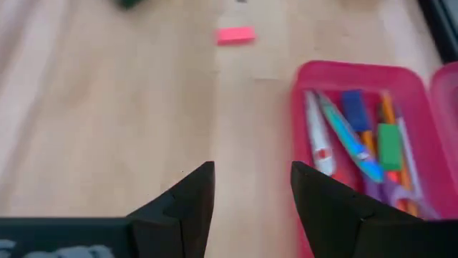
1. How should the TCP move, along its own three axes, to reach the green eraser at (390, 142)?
Right 15.4 cm, then down 3.9 cm, then forward 12.1 cm.
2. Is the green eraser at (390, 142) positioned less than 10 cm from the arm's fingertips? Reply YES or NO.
NO.
